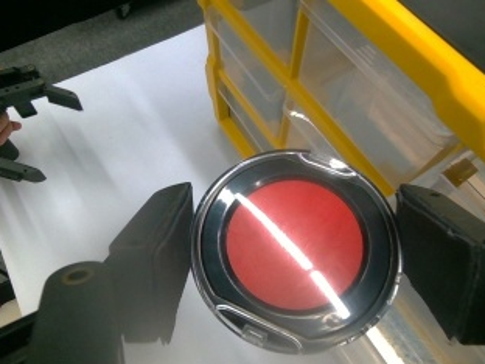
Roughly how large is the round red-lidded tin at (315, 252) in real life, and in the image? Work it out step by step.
Physical size ≈ 5.2 cm
Endpoints: (193, 252), (398, 252)
Apparent size = 398 − 193 = 205 px
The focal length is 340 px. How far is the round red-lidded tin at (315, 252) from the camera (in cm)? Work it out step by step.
Distance = focal length × physical size / apparent size = 340 × 5.2 / 205 = 8.6 cm
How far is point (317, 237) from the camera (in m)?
0.085
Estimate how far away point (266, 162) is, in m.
0.090
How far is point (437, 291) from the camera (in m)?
0.079
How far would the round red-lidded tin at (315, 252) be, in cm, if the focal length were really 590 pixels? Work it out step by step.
Distance = focal length × physical size / apparent size = 590 × 5.2 / 205 = 15.0 cm
